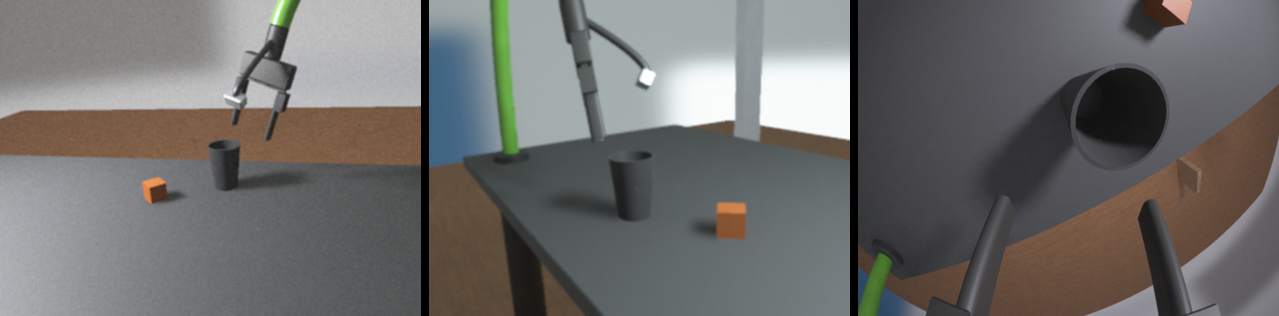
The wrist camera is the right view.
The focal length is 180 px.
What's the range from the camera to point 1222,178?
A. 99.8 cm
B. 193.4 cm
B

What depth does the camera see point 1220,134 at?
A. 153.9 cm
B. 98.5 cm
A

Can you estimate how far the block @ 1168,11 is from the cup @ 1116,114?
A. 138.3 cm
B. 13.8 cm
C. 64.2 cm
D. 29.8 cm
B

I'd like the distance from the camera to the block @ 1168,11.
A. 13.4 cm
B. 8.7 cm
A

